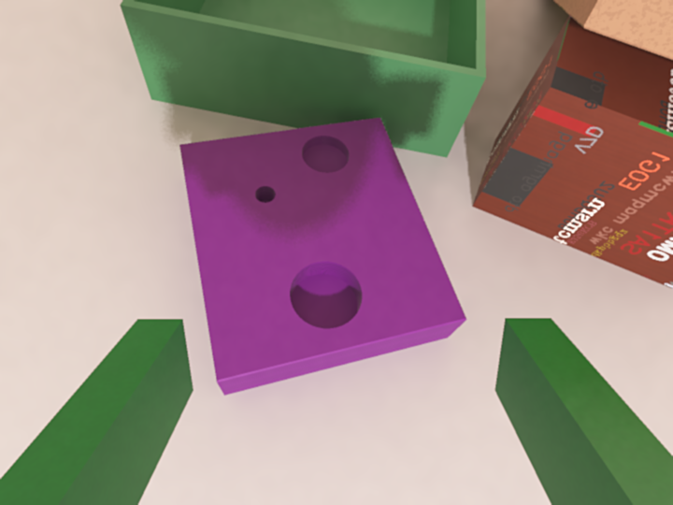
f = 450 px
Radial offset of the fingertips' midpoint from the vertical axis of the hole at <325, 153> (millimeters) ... 107
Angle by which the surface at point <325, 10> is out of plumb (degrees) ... 90
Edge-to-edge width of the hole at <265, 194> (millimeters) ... 8
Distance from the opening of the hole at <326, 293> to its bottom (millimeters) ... 12
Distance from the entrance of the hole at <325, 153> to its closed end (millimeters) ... 6
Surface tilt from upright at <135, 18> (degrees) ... 0
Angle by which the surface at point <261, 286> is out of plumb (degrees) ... 90
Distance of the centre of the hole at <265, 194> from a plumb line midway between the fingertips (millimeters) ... 87
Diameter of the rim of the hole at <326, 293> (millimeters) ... 27
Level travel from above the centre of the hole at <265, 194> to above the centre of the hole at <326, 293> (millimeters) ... 50
